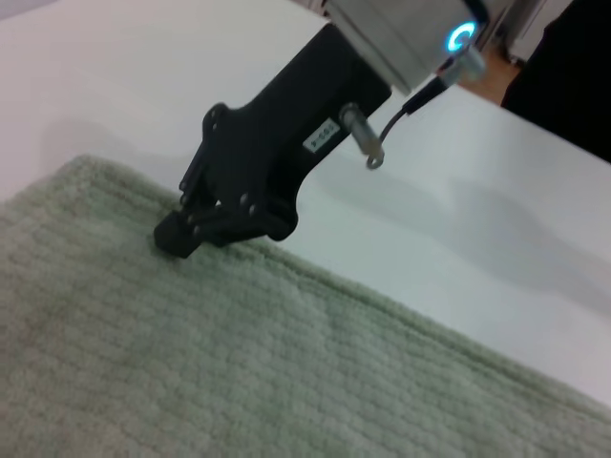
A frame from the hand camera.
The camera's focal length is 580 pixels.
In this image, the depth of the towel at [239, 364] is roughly 10.4 in.
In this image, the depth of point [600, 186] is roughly 21.5 in.
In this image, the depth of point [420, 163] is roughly 18.3 in.
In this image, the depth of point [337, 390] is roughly 10.7 in.
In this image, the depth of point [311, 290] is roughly 12.3 in.
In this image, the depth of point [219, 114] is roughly 10.7 in.
